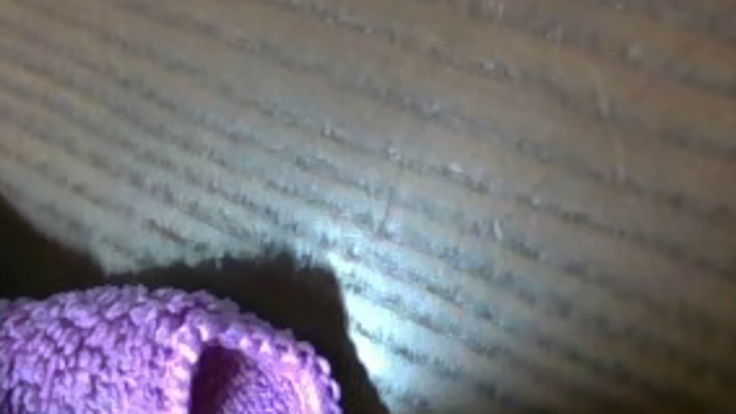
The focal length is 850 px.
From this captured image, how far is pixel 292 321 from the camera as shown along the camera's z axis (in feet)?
0.324

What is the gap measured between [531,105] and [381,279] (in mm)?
25

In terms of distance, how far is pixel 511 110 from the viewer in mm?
88

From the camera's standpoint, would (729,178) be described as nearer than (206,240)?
Yes

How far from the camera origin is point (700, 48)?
3.22 inches

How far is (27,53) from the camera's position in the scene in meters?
0.110

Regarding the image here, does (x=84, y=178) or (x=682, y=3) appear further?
(x=84, y=178)

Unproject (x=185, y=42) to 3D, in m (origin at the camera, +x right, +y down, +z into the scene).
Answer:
(-0.022, -0.020, 0.101)

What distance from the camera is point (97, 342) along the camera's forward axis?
0.092 metres

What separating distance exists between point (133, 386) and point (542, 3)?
0.059 m

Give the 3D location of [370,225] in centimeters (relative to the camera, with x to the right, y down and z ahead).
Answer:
(0.0, 0.2, 9.5)

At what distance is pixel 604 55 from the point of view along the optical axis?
0.085 m

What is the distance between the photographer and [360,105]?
0.094 m

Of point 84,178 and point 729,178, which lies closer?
point 729,178

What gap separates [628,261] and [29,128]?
77mm

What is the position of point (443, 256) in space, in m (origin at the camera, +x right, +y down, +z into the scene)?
(0.008, 0.005, 0.092)

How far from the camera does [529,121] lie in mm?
88

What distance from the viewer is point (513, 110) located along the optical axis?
88 mm

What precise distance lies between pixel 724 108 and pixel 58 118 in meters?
0.078

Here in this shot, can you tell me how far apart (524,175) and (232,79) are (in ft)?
0.117

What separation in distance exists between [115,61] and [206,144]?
1.7 cm
